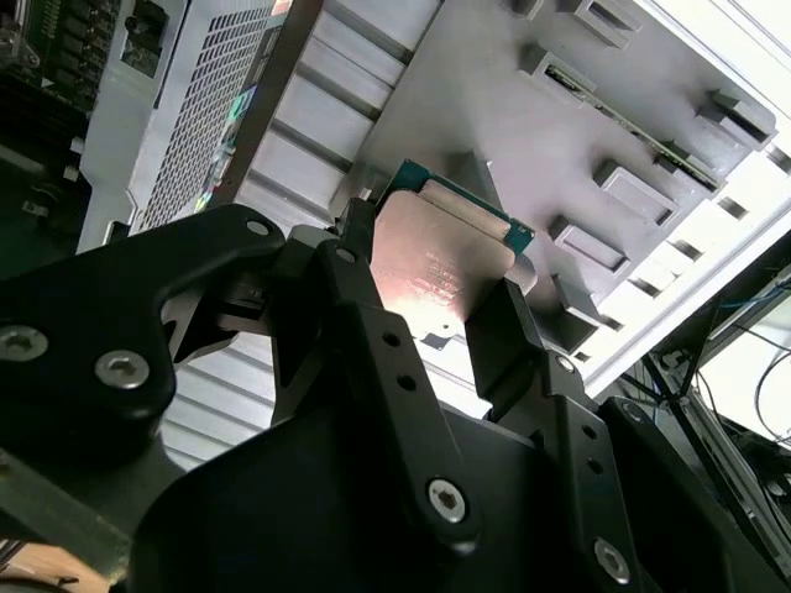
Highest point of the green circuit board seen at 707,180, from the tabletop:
2.6 centimetres.
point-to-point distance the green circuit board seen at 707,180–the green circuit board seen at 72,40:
38.4 centimetres.
